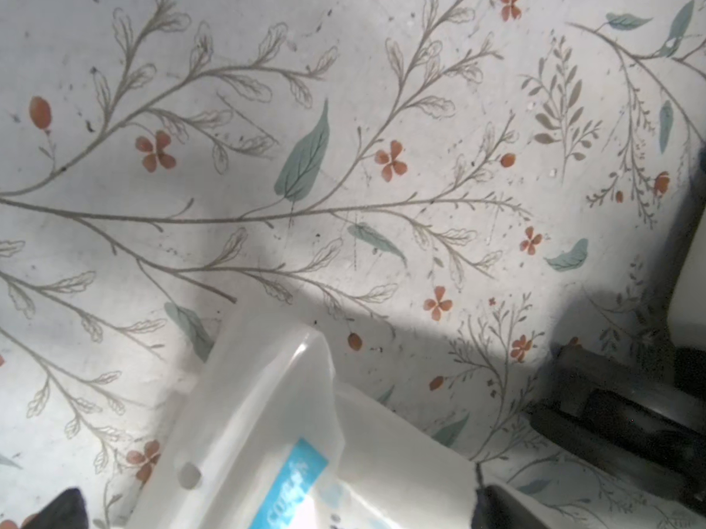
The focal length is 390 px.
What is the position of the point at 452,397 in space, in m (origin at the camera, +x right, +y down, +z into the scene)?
(0.045, 0.060, 0.197)

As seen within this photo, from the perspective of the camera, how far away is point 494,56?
17.5cm

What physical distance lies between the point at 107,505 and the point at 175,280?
0.271 ft

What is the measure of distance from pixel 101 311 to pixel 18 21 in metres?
0.081

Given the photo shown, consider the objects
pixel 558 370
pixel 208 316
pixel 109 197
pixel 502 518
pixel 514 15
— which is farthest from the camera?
pixel 558 370

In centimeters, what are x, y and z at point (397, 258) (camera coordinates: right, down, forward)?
(1.7, -0.2, 17.0)

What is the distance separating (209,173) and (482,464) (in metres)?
0.191

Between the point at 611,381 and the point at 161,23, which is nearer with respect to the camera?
the point at 161,23

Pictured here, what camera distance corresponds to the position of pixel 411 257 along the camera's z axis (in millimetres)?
173

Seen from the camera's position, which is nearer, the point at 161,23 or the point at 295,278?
the point at 161,23

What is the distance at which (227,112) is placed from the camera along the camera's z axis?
12.8 cm

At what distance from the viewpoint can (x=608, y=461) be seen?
18.4 centimetres

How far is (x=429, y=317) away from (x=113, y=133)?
0.141 meters

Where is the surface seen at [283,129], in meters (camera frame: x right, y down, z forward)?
(-0.025, -0.044, 0.138)

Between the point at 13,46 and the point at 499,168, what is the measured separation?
18.0cm

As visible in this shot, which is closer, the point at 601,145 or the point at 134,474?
the point at 134,474

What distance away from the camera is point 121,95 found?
0.367 feet

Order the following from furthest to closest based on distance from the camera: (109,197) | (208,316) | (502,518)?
(208,316) > (109,197) > (502,518)

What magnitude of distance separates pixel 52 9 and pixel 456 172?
0.492ft

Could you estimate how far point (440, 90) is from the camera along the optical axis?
166 millimetres

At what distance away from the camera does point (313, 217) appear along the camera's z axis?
0.149m

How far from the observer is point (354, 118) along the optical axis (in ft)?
0.494

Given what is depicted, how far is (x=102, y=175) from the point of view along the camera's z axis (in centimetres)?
11.2
